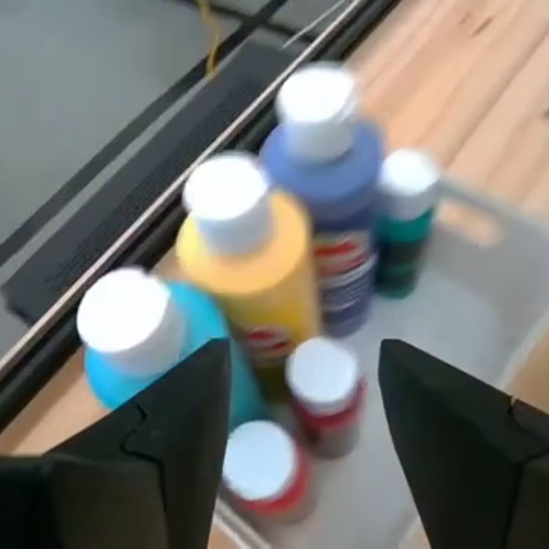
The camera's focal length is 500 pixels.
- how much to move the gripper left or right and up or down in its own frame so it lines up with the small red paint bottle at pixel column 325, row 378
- right: 0.013 metres and down: 0.045 metres
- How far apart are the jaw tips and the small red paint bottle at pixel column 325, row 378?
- approx. 0.082 metres
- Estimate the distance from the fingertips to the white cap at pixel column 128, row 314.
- approx. 0.058 metres
